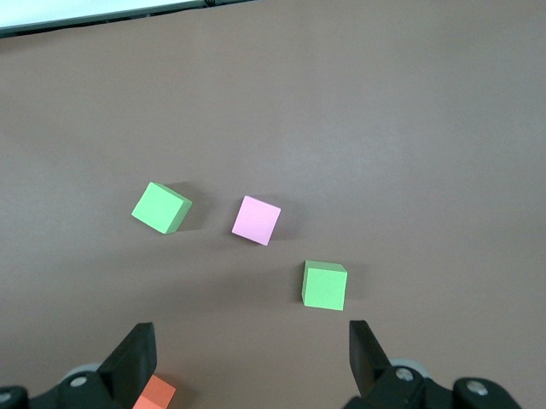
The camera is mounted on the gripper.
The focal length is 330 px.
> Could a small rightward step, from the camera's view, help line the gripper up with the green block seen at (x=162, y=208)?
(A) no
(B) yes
A
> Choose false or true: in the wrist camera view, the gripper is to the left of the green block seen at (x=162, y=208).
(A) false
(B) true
A
